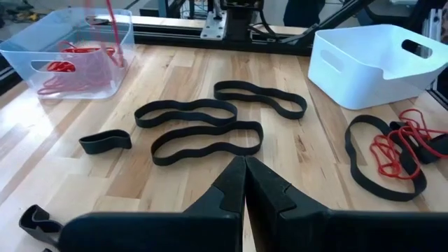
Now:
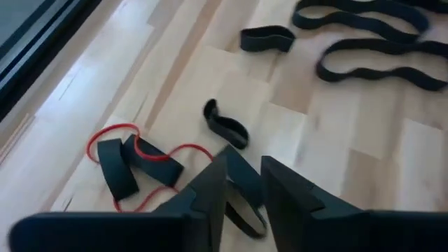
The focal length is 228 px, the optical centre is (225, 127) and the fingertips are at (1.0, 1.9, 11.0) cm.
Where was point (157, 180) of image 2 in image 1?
out of view
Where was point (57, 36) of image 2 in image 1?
out of view
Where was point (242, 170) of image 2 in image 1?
out of view
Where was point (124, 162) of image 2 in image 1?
out of view
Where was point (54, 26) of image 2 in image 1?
out of view
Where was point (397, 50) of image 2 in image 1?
[220, 131]
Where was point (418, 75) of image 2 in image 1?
[230, 146]
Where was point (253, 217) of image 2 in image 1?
out of view
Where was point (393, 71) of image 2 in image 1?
[208, 147]
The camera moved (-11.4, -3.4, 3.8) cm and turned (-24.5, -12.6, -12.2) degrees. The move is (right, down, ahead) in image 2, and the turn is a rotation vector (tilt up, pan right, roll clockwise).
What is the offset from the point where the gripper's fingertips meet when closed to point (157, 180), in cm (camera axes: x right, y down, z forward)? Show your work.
Same point in image 1: out of view, so can't triangulate
Depth by eye ≈ 18.3 cm
Right of the camera = (x - centre x) * depth / focal length = (157 - 225) * 18.3 / 228 = -5.5 cm
Down from the camera = (y - centre y) * depth / focal length = (180 - 127) * 18.3 / 228 = 4.3 cm
Offset = (right, down, depth) - fingertips = (-5.5, 4.3, 18.3) - (1.0, 1.9, 11.0) = (-6.5, 2.4, 7.3) cm
Is that point where the fingertips would close? no
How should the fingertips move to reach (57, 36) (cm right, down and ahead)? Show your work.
Same point in image 1: out of view, so can't triangulate
Depth by eye ≈ 24.2 cm
Right of the camera ≈ -18.1 cm
Down from the camera ≈ -9.9 cm
Offset = (right, down, depth) - fingertips = (-18.1, -9.9, 24.2) - (1.0, 1.9, 11.0) = (-19.1, -11.8, 13.2) cm
Is that point where the fingertips would close? no
